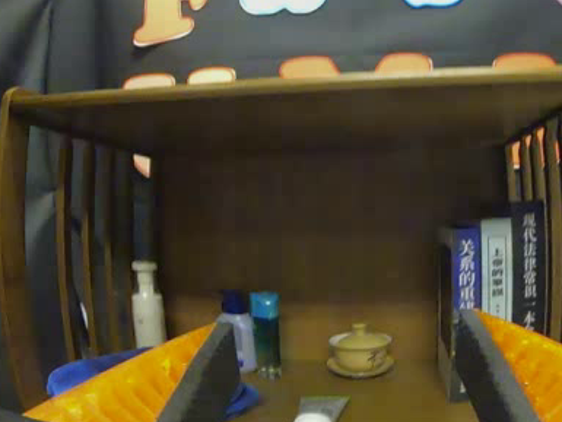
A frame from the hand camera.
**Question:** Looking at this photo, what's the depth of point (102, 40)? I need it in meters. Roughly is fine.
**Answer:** 1.40 m

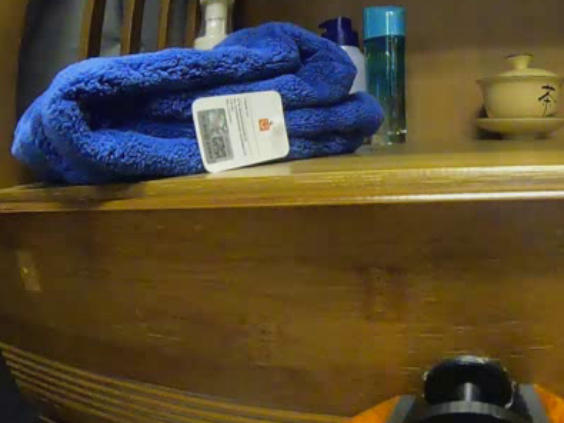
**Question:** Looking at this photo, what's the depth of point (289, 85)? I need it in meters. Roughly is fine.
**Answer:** 0.24 m

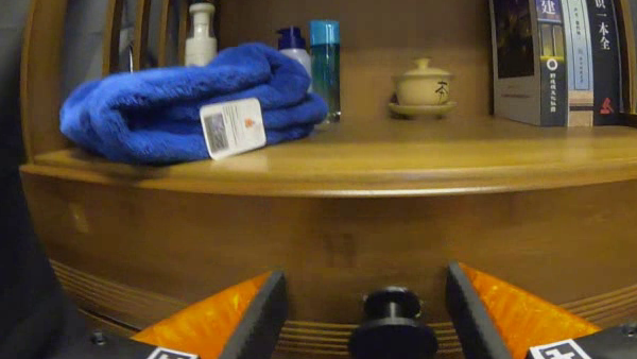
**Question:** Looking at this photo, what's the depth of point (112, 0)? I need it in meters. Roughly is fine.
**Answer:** 0.29 m

